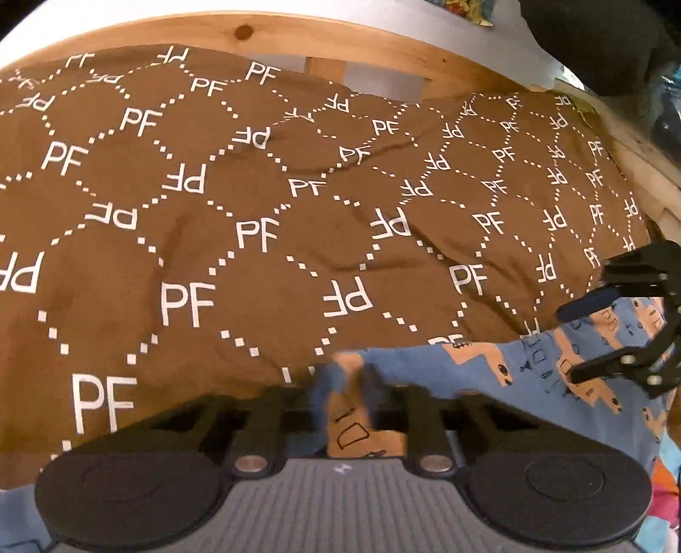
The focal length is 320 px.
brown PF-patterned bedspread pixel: (256, 221)
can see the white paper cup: No.
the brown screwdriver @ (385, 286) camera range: Brown screwdriver not found.
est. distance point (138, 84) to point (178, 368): 25cm.
